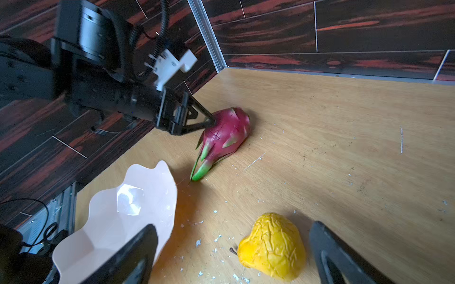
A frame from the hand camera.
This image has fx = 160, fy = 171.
If a depth image from this camera shows near things brighter, would the wrinkled yellow pear appear darker than the magenta dragon fruit near (221,138)? Answer: No
Relative to the wrinkled yellow pear, is a leftward gripper move in the camera view a move toward or away from it? Answer: Away from
Would the magenta dragon fruit near (221,138) need a longer hook than the wrinkled yellow pear to pull it in to the camera? Answer: Yes
If grasping right here misses the wrinkled yellow pear, should the retry be further to the right or left in the camera view? Answer: Right
